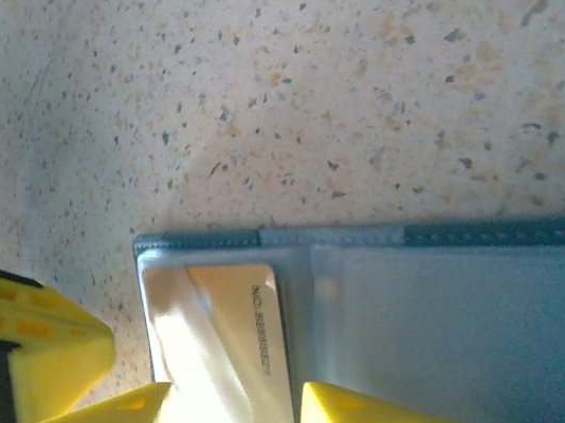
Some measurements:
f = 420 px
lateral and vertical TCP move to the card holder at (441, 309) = 4.7 cm right / 1.7 cm up
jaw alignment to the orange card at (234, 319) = 0.1 cm left / 0.0 cm up
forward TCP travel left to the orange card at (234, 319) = 3.1 cm
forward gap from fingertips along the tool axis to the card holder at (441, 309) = 1.2 cm
